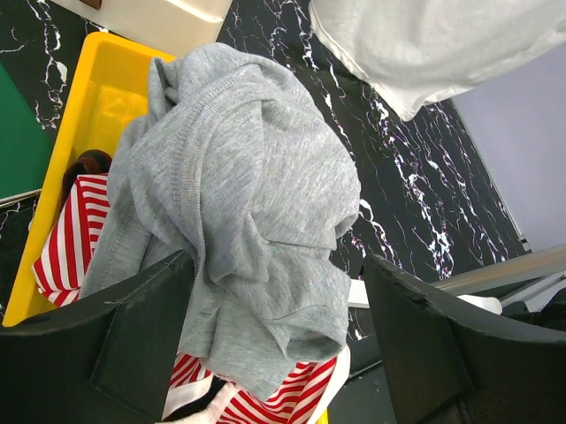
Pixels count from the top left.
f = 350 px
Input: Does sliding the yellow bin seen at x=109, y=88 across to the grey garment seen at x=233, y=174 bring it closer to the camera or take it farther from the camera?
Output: Closer
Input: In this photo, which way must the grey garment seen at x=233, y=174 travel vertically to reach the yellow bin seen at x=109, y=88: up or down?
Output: Up
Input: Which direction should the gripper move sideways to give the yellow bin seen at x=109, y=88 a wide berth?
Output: Right
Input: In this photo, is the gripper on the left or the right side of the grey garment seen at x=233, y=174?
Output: Right
